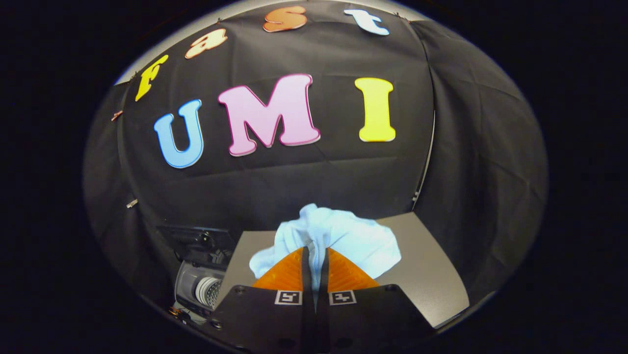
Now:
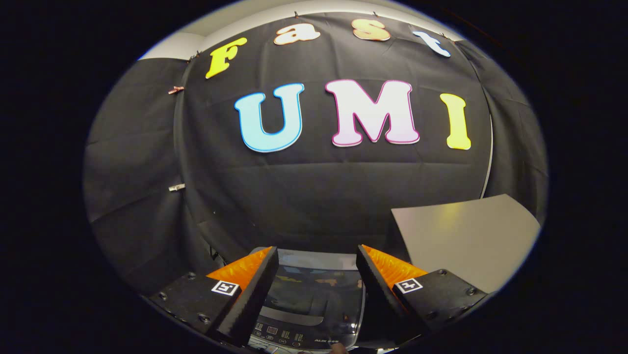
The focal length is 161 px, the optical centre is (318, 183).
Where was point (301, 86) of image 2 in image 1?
[198, 102]
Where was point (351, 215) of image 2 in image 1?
[263, 216]
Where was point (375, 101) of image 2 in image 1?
[265, 104]
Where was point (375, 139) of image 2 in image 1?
[269, 145]
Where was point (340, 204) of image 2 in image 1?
[251, 208]
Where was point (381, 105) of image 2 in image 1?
[273, 107]
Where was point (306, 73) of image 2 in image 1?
[203, 87]
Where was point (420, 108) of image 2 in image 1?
[323, 102]
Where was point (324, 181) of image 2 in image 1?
[231, 189]
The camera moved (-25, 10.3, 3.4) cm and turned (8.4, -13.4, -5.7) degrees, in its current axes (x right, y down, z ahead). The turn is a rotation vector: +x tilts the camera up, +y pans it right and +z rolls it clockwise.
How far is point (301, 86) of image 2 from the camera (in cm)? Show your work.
In image 1: (198, 102)
Lens distortion: too large to triangulate
Depth: about 53.2 cm
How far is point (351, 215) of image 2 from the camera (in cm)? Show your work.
In image 1: (263, 216)
Lens distortion: too large to triangulate
Depth: about 67.7 cm
